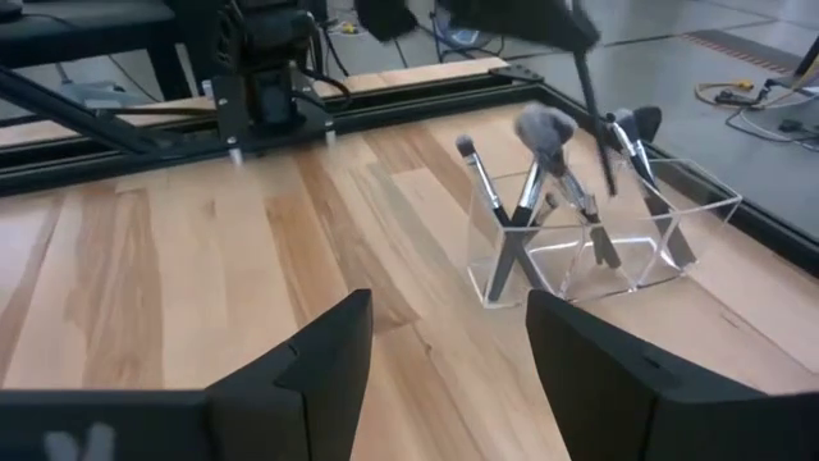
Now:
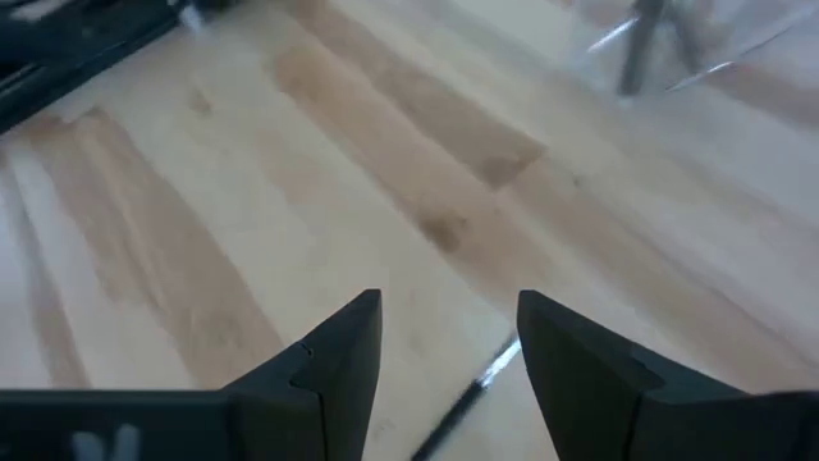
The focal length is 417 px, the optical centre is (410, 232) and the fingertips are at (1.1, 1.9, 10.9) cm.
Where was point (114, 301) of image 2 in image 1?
[66, 318]
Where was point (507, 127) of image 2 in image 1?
[401, 295]
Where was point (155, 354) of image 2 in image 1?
[68, 367]
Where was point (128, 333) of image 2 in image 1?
[60, 345]
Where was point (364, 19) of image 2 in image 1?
[346, 194]
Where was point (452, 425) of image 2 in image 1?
out of view
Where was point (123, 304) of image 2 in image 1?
[70, 323]
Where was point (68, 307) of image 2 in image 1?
[31, 311]
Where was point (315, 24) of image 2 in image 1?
[313, 186]
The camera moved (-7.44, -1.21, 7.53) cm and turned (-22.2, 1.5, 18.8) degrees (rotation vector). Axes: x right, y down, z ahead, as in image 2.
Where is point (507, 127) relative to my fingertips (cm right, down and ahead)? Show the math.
Match in image 1: (401, 295)
Lens distortion: small
Corrected for the turn = (401, 295) rotated by (22.2, -1.5, -18.8) degrees = (384, 135)
Shift in x = 384 − 507 = -123 px
Pixels from centre = 384 − 410 = -26 px
Depth = (focal length × move right − pixels from centre × move ahead) / shift = (417 × (-7.44) − (-26) × 7.53) / (-123) = (-3102.48 − (-195.78)) / (-123) = -2906.7 / (-123) = 23.6 cm
Right of the camera = (x − centre x) × depth / focal length = (507 − 410) × 23.6 / 417 = 5.5 cm
Down from the camera = (y − centre y) × depth / focal length = (127 − 232) × 23.6 / 417 = -5.9 cm
Offset = (right, down, depth) − fingertips = (5.5, -5.9, 23.6) − (1.1, 1.9, 10.9) = (4.4, -7.8, 12.7) cm
Would the fingertips close on that exact spot? no
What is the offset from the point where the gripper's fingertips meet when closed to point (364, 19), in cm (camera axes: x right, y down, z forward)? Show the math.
Match in image 1: (346, 194)
Lens distortion: small
Corrected for the turn = (346, 194) rotated by (22.2, -1.5, -18.8) degrees = (289, 47)
Shift in x = 289 − 364 = -75 px
Pixels from centre = 289 − 410 = -121 px
Depth = (focal length × move right − pixels from centre × move ahead) / shift = (417 × (-7.44) − (-121) × 7.53) / (-75) = (-3102.48 − (-911.13)) / (-75) = -2191.35 / (-75) = 29.2 cm
Right of the camera = (x − centre x) × depth / focal length = (364 − 410) × 29.2 / 417 = -3.2 cm
Down from the camera = (y − centre y) × depth / focal length = (19 − 232) × 29.2 / 417 = -14.9 cm
Offset = (right, down, depth) − fingertips = (-3.2, -14.9, 29.2) − (1.1, 1.9, 10.9) = (-4.3, -16.8, 18.3) cm
Would the fingertips close on that exact spot? no
